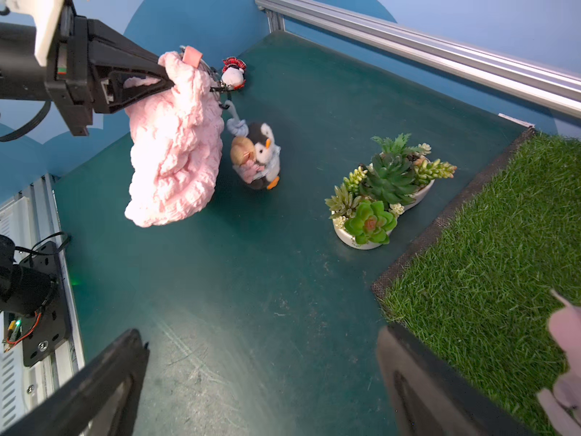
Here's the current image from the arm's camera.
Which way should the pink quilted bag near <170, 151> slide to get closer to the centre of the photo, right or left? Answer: right
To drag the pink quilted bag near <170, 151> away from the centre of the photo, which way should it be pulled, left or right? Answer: left
